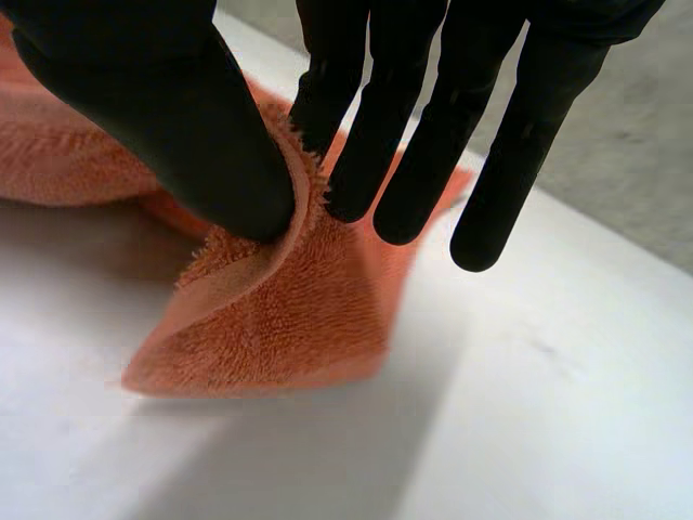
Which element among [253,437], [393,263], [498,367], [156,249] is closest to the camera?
[253,437]

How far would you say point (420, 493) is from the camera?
6.52 inches

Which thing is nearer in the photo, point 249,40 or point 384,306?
point 384,306

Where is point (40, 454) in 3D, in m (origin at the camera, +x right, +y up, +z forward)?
(-0.094, -0.062, 0.132)

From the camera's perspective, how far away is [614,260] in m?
0.47

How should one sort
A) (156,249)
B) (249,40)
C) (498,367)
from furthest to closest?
(249,40), (498,367), (156,249)

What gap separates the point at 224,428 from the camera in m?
0.16

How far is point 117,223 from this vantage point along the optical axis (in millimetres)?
212

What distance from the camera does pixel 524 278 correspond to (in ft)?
1.13

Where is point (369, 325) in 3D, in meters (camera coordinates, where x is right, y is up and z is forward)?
(0.014, -0.035, 0.217)

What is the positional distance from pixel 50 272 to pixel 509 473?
8.60 inches

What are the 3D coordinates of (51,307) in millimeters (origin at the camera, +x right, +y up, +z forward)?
(-116, -20, 168)

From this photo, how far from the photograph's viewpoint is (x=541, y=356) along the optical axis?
26.6cm

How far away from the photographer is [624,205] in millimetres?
566

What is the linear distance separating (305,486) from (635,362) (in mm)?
273

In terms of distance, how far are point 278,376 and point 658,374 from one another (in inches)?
11.33

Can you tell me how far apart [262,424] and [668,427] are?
0.829 ft

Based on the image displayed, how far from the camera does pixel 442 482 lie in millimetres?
173

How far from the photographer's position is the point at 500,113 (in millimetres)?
595

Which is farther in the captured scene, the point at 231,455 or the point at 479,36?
the point at 231,455

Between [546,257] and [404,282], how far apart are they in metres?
0.20

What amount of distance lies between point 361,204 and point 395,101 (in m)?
0.03

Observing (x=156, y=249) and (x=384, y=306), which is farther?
(x=384, y=306)
